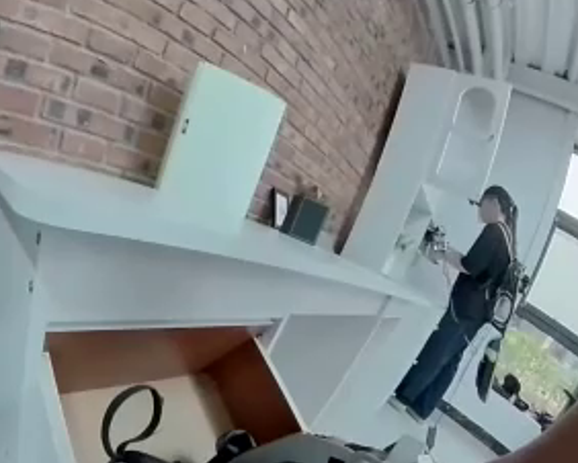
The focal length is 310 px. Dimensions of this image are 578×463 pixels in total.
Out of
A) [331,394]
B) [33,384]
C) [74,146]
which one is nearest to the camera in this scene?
[33,384]

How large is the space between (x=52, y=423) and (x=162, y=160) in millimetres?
769

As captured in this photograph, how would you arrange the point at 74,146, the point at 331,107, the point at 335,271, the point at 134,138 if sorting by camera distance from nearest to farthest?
1. the point at 335,271
2. the point at 74,146
3. the point at 134,138
4. the point at 331,107

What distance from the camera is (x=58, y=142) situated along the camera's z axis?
558 mm

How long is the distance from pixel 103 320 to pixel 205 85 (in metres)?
0.683

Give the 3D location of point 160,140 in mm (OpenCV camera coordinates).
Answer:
(-312, -254, 787)

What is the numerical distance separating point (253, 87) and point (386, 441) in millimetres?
1906

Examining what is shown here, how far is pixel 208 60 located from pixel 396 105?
150.8 centimetres

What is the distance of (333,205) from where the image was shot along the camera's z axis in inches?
68.97

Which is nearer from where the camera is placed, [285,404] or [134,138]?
[285,404]

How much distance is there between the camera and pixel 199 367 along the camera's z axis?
15.26 inches

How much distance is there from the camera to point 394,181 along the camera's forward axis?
6.079 feet

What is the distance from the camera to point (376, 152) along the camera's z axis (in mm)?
2001

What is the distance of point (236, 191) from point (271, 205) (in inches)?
17.26

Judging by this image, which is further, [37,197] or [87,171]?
[87,171]

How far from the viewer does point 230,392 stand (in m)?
0.396

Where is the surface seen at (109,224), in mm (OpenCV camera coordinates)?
(-76, -7, 122)

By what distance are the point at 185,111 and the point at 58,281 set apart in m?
0.656

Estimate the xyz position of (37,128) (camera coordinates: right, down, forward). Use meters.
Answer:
(-0.479, -0.256, 0.513)

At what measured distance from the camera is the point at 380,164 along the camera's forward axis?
6.239 feet

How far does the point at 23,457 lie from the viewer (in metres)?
0.139

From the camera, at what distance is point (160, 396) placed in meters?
0.326

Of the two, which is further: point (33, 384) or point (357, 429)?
point (357, 429)
